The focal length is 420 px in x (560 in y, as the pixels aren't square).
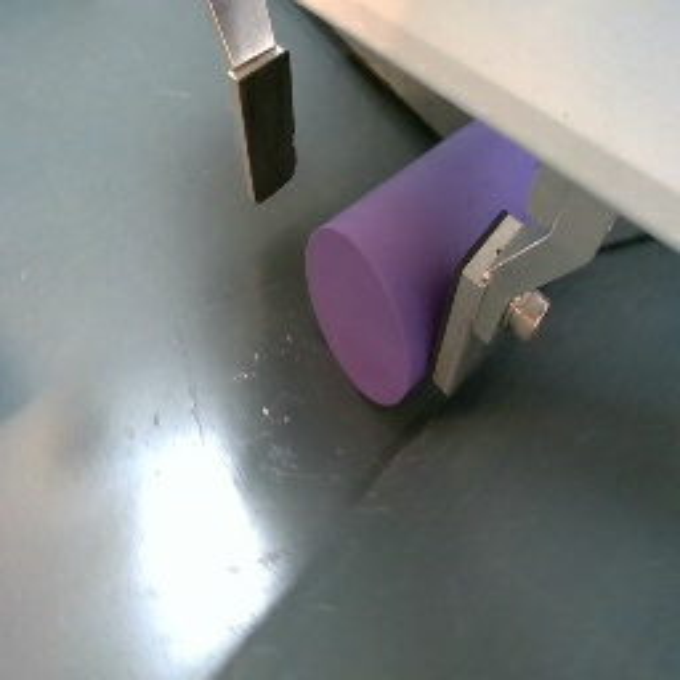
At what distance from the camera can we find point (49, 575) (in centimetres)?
12.0

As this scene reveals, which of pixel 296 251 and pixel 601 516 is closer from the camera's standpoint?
pixel 601 516

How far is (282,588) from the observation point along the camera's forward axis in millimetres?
125

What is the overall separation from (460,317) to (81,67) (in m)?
0.21

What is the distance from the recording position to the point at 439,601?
0.09 meters

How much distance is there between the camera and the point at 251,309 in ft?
0.54

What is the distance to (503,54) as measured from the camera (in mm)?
67

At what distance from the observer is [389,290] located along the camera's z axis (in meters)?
0.12

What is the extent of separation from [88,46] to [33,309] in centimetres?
12.6

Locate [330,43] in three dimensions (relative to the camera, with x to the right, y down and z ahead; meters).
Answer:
(-0.001, -0.129, 0.240)

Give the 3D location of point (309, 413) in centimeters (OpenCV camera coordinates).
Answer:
(-0.8, 2.0, 14.9)

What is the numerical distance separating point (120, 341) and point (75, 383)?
0.72 inches

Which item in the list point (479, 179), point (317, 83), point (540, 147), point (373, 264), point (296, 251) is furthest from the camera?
point (317, 83)

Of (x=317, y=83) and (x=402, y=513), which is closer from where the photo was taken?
(x=402, y=513)

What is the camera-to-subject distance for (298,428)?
146mm

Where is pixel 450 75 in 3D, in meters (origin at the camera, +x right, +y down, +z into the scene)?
(0.021, -0.036, 0.075)

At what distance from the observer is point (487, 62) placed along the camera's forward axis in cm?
6.9

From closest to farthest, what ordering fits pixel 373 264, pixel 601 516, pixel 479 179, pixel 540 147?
pixel 540 147
pixel 601 516
pixel 373 264
pixel 479 179

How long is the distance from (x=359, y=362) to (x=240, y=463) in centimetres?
4.7

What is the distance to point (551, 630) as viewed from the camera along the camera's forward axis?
81mm

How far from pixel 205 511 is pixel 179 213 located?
0.10m

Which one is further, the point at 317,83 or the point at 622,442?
the point at 317,83

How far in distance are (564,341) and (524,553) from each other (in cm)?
7.0
